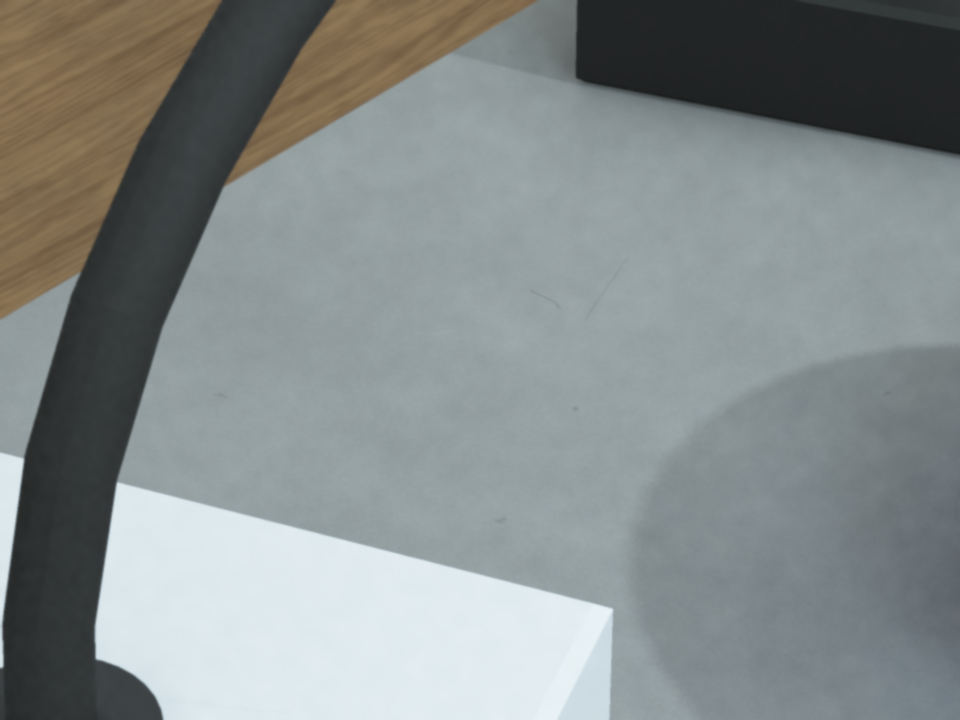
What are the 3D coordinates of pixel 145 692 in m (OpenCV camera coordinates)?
(-0.040, 0.040, 0.317)

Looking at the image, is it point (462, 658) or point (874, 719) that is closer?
point (462, 658)

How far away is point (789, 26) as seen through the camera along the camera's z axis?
2.096ft

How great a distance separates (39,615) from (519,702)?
6.2cm

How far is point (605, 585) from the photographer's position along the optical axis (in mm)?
521

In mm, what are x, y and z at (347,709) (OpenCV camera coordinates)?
(-16, 43, 322)

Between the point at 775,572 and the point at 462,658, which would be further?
the point at 775,572

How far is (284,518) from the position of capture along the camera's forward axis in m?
0.538

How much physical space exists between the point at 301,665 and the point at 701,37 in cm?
35.1

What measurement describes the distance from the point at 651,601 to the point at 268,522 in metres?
0.181

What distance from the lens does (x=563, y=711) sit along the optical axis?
0.325 meters

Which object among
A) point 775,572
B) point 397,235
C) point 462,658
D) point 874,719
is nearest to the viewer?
point 462,658

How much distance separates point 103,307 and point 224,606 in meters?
0.061

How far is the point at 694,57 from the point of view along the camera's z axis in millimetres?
654

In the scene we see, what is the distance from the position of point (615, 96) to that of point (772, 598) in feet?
0.618

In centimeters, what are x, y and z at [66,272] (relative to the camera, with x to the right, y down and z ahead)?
(-25.7, -5.4, 164.5)

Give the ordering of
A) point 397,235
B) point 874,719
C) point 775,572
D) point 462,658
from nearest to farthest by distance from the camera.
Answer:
point 462,658 → point 874,719 → point 775,572 → point 397,235

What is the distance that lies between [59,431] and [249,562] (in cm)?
5.8

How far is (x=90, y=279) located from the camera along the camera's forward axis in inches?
11.46

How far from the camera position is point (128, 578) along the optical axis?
0.341m

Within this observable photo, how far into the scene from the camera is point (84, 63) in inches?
72.64

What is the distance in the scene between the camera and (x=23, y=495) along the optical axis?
29.4 cm

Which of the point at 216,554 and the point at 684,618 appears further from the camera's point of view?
the point at 684,618
